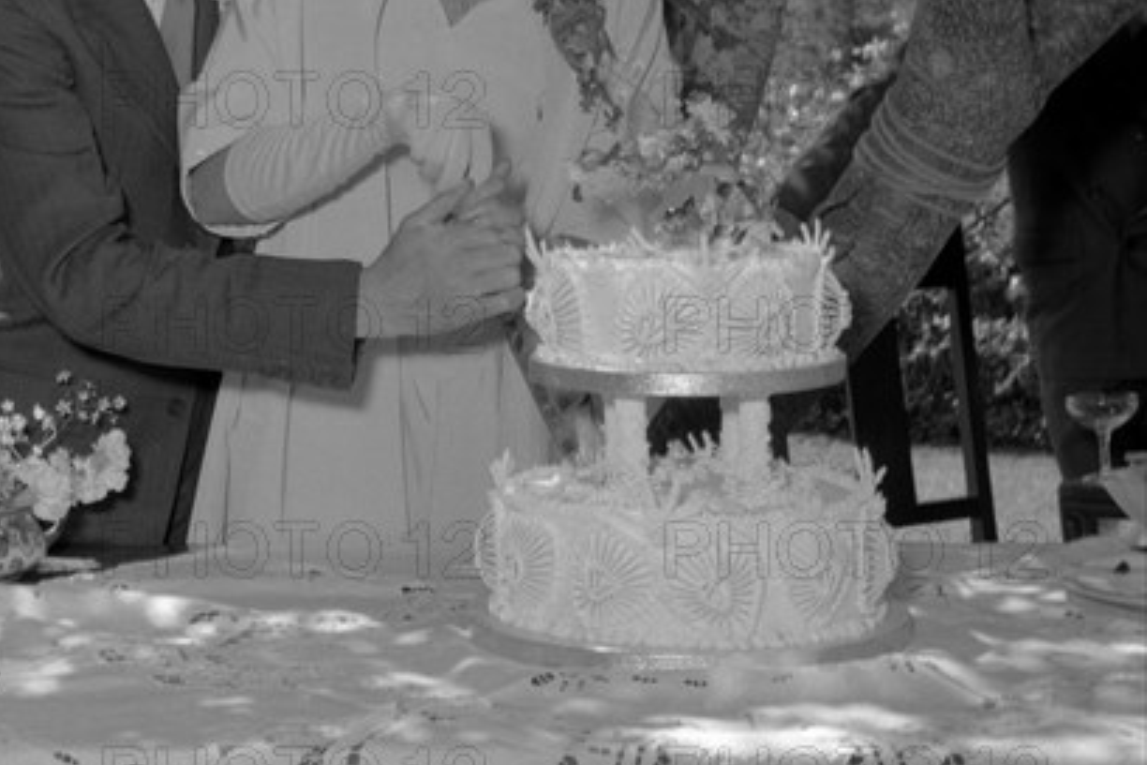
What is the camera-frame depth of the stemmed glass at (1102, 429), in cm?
435.9
